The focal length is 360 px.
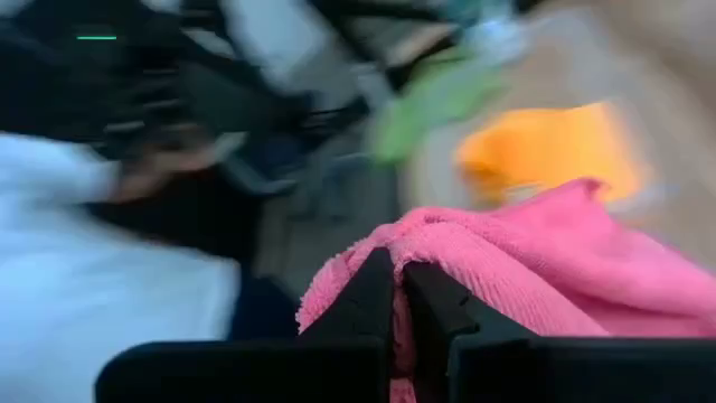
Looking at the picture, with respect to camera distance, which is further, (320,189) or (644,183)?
(320,189)

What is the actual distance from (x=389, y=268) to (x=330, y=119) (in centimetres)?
84.2

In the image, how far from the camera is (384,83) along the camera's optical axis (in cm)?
73.7

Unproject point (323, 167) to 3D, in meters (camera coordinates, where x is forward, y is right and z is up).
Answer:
(2.494, -0.283, 0.244)

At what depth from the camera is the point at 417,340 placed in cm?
8.1

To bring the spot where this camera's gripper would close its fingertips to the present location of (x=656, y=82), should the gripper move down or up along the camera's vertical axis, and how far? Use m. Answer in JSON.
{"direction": "up", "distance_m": 0.163}

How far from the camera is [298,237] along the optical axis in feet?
7.606

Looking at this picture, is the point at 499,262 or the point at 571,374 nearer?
the point at 571,374

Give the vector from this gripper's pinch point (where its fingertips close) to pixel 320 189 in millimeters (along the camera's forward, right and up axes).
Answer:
(2284, -304, 106)

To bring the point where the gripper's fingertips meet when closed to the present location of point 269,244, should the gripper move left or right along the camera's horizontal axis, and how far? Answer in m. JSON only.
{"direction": "left", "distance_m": 0.673}

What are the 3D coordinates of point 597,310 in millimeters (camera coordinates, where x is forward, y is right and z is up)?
(123, 80, -37)

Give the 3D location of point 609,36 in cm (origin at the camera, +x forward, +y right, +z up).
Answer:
(50.5, 34.2, 23.4)

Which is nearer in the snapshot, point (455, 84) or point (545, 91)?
point (545, 91)

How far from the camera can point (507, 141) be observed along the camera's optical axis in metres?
0.358

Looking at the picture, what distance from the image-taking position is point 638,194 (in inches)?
15.19

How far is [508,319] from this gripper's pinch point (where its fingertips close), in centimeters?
4.7

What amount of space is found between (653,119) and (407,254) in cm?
46.2

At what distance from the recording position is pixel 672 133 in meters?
0.391

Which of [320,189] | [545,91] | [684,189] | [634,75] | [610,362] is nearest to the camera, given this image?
[610,362]

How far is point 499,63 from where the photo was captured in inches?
23.94

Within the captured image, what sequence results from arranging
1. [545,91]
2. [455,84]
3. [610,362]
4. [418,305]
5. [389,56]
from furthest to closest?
[389,56] > [455,84] > [545,91] > [418,305] > [610,362]

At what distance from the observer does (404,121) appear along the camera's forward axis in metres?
0.677

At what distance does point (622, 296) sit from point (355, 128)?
771 mm

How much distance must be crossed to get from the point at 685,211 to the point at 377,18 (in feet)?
1.791

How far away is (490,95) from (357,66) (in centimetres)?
27.5

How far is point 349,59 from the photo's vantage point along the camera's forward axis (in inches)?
28.34

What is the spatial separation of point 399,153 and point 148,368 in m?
0.634
